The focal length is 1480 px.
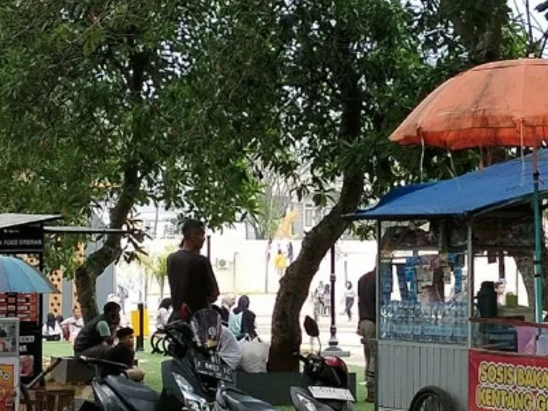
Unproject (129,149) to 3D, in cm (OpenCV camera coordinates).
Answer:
(-196, -76, 1994)

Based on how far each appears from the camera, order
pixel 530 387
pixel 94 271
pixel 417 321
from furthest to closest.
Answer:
pixel 94 271 > pixel 417 321 > pixel 530 387

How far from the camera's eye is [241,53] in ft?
55.1

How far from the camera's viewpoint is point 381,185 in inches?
690

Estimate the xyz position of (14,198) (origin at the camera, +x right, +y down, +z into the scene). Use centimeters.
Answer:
(-420, -11, 2386)

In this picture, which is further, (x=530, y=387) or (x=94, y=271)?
(x=94, y=271)

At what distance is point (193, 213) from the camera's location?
22.1 metres

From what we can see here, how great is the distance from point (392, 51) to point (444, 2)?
2702 millimetres

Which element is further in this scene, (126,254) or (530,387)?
(126,254)

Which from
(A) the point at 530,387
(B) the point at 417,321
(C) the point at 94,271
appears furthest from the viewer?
(C) the point at 94,271

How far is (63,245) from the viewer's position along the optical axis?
74.3 feet

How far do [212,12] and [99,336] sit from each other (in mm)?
4907

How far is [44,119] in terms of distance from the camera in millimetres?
19072

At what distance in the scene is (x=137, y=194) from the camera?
21976 millimetres

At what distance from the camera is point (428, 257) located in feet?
37.8

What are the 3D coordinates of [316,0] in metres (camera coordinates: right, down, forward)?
(0.49, -2.35, 17.03)

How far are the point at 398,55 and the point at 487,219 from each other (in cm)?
601

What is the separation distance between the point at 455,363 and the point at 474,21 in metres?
4.37

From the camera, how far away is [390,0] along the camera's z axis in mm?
17454

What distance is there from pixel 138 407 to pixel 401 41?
789cm

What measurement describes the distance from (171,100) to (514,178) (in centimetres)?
786

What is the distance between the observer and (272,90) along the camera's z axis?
17.3 metres
